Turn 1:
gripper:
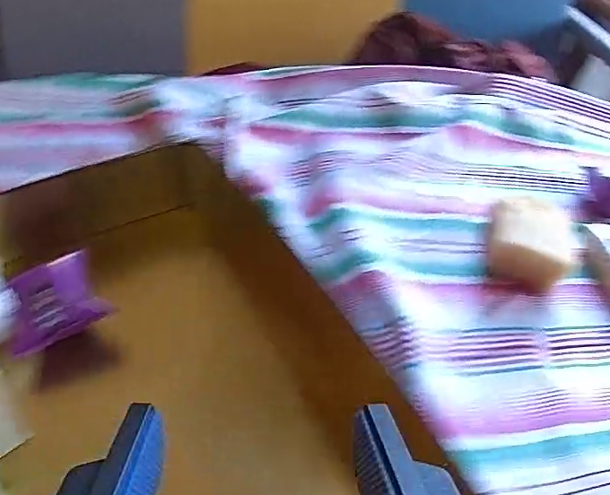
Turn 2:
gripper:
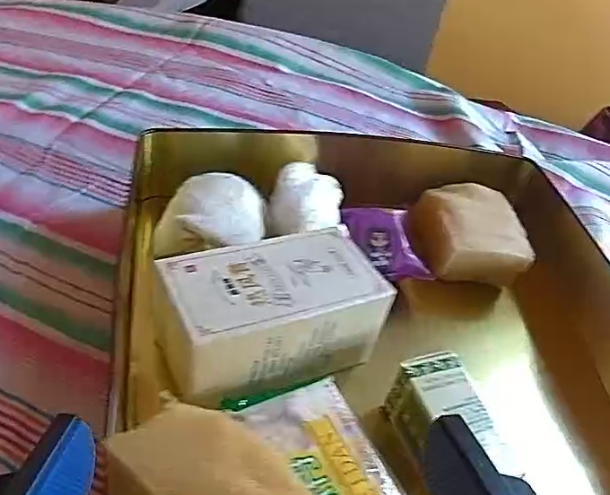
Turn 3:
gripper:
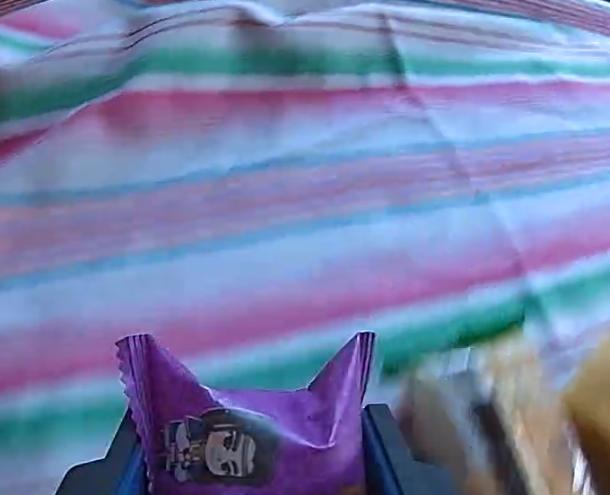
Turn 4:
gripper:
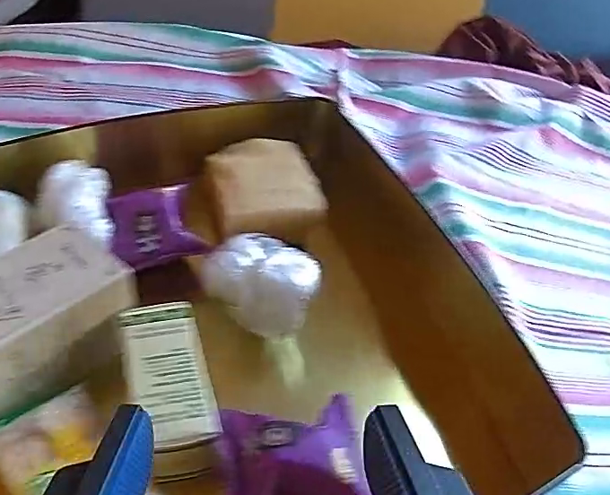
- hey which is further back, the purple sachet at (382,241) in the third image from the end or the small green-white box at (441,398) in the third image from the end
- That would be the purple sachet.
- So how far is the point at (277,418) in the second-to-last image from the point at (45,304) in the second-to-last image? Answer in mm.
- Best guess: 106 millimetres.
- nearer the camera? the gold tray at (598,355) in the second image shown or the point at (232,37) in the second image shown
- The gold tray at (598,355) in the second image shown, by the look of it.
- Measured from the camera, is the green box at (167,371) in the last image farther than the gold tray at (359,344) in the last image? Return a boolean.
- False
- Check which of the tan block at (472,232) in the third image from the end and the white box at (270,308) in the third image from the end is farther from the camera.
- That's the tan block.
